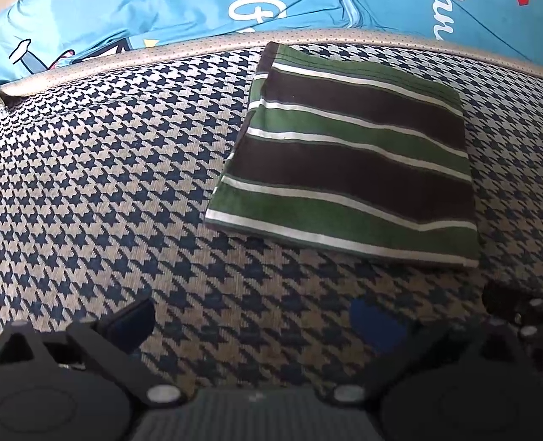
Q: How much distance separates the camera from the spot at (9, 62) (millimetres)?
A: Depth: 355 millimetres.
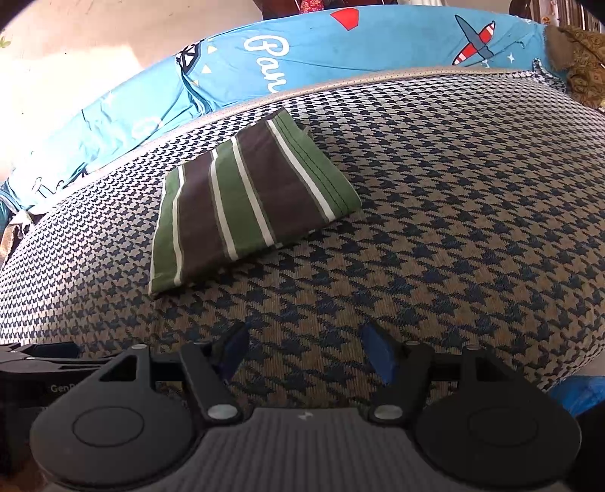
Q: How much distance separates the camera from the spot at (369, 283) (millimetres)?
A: Depth: 179 millimetres.
